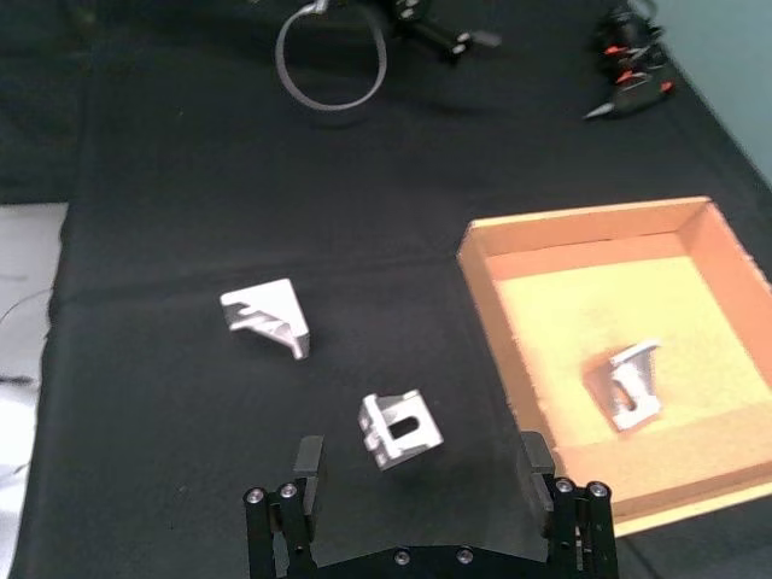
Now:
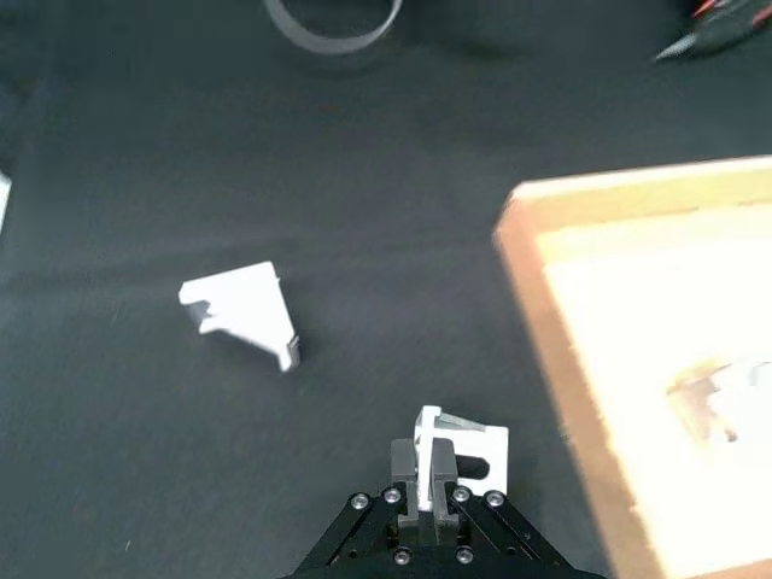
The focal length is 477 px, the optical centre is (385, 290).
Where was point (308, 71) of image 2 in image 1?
[308, 125]
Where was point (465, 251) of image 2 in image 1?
[434, 269]
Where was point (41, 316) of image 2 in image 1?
[103, 318]
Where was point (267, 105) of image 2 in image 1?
[275, 152]
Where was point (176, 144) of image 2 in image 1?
[204, 183]
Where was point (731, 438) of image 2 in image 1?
[632, 407]
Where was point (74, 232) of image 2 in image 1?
[124, 252]
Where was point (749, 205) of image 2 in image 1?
[652, 235]
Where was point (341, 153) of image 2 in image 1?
[337, 192]
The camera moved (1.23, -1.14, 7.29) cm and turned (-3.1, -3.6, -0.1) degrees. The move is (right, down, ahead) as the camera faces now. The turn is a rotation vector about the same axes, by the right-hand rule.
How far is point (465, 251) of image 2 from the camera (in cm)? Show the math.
Same point in image 1: (434, 269)
Lens distortion: small
With the camera's turn undone = (434, 269) rotated by (3.1, 3.6, 0.1) degrees = (465, 243)
Parallax in y = 243 - 251 = -8 px, too small to triangulate
Estimated depth ≈ 26.8 cm
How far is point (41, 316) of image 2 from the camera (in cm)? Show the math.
Same point in image 1: (103, 318)
Lens distortion: small
With the camera's turn undone = (103, 318) rotated by (3.1, 3.6, 0.1) degrees = (142, 291)
Parallax in x = 142 - 41 = 101 px
Pixels from centre = 142 - 385 = -243 px
Depth = (focal length × move right - pixels from centre × move ahead) / parallax = (477 × 1.23 - (-243) × 7.29) / 101 = (586.71 - (-1771.47)) / 101 = 2358.18 / 101 = 23.3 cm
